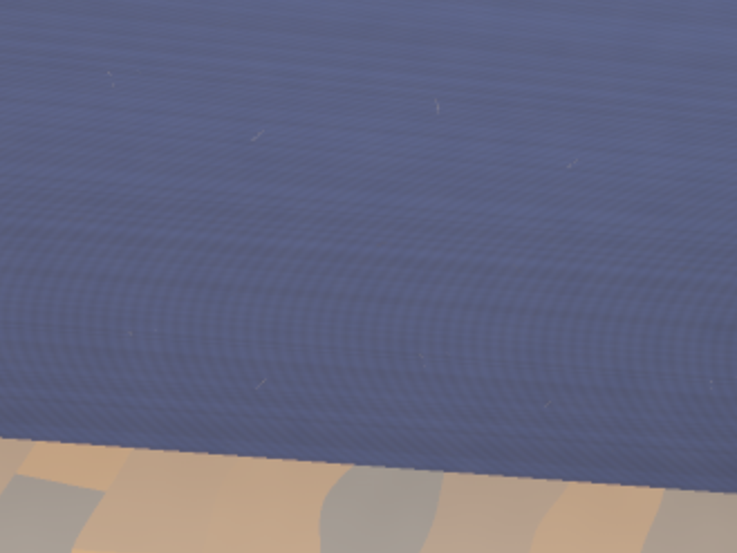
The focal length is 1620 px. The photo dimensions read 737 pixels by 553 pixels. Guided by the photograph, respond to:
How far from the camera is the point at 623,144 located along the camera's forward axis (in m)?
0.34

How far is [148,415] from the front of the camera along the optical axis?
0.39 m

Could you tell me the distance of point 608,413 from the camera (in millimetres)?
380

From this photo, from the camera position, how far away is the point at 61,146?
0.35 metres

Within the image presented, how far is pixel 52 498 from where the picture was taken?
1.267ft

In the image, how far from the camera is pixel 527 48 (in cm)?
32.7

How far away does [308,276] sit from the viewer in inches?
14.40

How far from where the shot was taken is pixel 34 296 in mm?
377

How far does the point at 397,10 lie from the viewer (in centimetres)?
32.5
